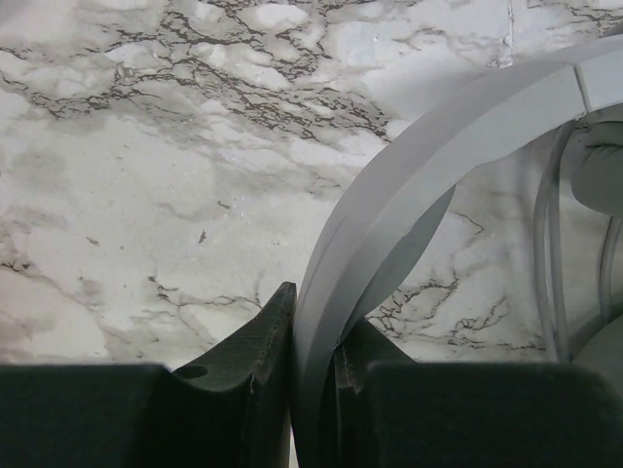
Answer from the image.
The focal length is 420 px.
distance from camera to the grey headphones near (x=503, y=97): 0.08 m
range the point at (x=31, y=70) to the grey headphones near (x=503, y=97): 0.20 m
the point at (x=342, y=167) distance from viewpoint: 0.18 m
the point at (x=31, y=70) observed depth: 0.19 m
